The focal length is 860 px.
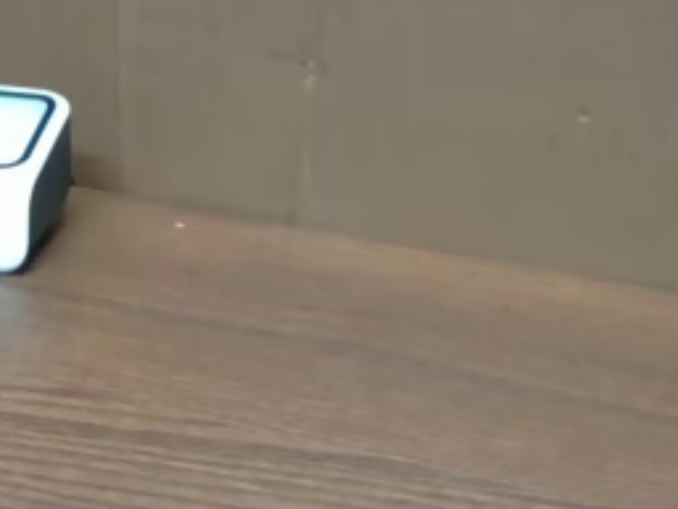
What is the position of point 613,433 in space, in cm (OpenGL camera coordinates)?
(14.5, -9.5, -45.4)

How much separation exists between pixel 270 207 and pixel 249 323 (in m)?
0.167

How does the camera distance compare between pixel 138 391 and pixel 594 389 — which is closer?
pixel 138 391

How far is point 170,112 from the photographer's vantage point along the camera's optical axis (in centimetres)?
65.8

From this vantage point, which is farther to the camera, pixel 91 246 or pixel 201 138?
pixel 201 138

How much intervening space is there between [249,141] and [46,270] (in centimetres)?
18.3

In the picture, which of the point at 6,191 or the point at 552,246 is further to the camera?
the point at 552,246

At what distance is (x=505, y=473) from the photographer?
1.360 ft

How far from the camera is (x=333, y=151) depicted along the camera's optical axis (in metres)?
0.640

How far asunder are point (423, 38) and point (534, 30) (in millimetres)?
75

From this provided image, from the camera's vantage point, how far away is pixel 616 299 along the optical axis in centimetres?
60.4

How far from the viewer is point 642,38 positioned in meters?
0.561

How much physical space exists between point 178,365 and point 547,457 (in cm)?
20.2

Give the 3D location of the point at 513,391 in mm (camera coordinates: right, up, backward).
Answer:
(98, -77, -482)

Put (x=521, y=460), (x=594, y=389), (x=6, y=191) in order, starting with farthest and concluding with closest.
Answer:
1. (x=6, y=191)
2. (x=594, y=389)
3. (x=521, y=460)

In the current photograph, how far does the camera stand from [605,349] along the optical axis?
0.535m

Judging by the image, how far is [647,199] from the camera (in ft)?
1.971

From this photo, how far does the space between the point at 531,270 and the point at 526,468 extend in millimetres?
237

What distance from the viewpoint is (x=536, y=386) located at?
19.20 inches

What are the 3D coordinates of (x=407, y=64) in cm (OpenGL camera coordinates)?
(4.8, 13.3, -60.3)

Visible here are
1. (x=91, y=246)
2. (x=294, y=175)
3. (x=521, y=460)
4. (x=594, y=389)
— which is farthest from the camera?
(x=294, y=175)

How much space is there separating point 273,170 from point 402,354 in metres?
0.213

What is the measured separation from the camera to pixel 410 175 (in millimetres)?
634
